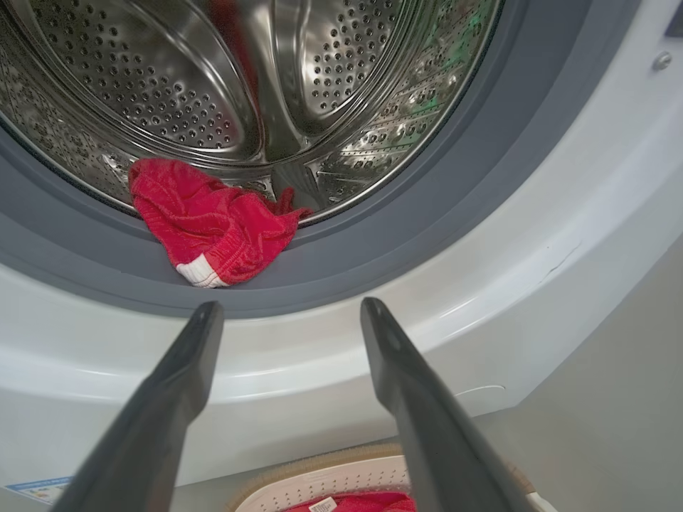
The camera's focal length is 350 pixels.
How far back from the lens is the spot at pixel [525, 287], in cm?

It's 26.8 cm away.

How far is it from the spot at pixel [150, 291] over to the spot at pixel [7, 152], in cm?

The distance is about 10.7 cm.

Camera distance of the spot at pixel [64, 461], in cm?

Somewhere near 26.5 cm.

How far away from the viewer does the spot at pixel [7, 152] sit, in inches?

About 6.5 in.

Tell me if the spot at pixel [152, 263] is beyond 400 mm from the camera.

no

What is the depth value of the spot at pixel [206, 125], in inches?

Its depth is about 18.8 in.

